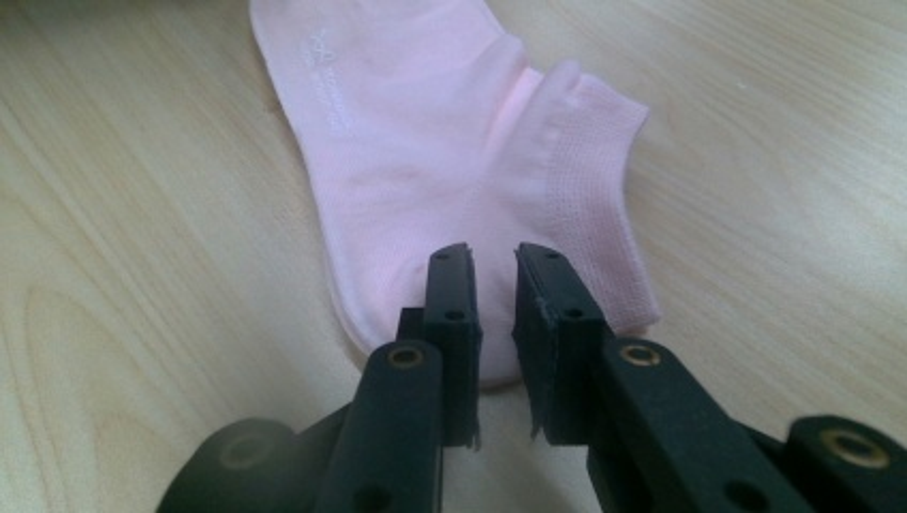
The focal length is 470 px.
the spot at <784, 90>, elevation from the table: 0 millimeters
